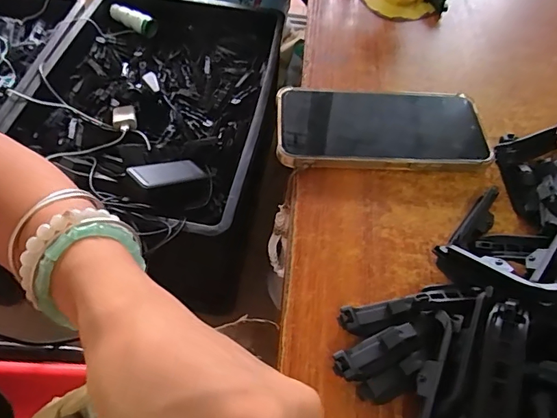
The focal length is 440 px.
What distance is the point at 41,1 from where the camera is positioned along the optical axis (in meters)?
0.961

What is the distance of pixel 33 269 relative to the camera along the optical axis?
213mm

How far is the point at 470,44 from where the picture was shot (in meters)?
0.461

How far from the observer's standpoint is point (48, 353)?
0.443 meters

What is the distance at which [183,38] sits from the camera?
100.4cm

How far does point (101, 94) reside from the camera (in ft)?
2.810

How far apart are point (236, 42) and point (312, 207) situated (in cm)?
76.2

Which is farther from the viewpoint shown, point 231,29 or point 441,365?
point 231,29

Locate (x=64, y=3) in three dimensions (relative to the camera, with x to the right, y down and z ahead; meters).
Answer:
(-0.469, -0.449, 0.971)

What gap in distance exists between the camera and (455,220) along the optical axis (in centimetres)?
32.7

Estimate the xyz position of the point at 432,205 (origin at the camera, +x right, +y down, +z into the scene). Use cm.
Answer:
(11.6, -0.3, 33.4)

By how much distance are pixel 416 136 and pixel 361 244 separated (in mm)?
106

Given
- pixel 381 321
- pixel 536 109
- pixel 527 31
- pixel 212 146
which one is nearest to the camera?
pixel 381 321

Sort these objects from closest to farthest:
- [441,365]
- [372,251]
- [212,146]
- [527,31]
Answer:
[441,365], [372,251], [527,31], [212,146]

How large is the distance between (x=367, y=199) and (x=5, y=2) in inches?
40.62

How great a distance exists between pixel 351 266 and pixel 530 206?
146mm

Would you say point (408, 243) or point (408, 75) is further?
point (408, 75)

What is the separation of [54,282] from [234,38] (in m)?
0.878

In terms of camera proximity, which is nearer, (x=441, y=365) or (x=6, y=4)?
(x=441, y=365)

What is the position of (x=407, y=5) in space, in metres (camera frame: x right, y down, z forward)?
(0.143, -0.226, 0.492)

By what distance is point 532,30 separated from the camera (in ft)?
1.604

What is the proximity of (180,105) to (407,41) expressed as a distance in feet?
1.726

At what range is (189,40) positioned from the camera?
100.8 cm
